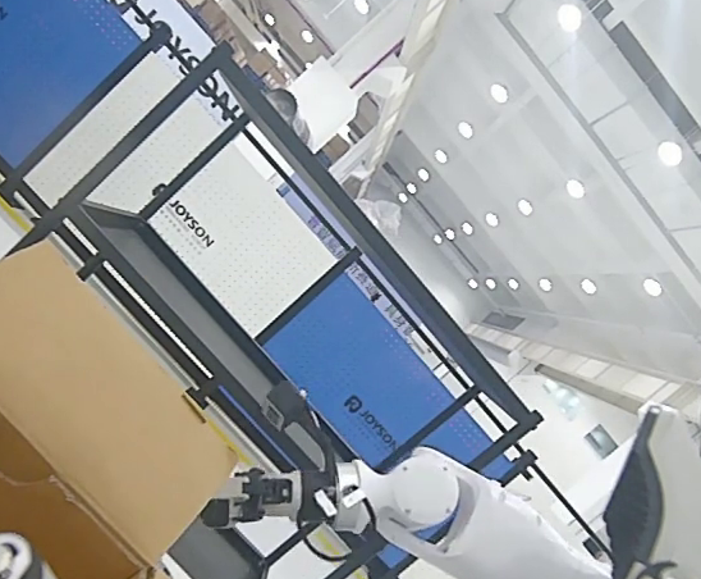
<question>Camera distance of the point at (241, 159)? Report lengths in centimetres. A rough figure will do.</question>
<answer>I'd estimate 305 centimetres.</answer>
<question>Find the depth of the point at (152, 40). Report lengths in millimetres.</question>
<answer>3061 millimetres or so.</answer>
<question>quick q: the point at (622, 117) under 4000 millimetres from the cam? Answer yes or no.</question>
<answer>No</answer>
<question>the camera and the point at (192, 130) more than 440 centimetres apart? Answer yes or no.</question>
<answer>No</answer>
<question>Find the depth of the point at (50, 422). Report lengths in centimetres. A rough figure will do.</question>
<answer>I'd estimate 39 centimetres.</answer>
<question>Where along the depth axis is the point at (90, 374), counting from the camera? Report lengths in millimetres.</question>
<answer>It's about 431 millimetres away.</answer>
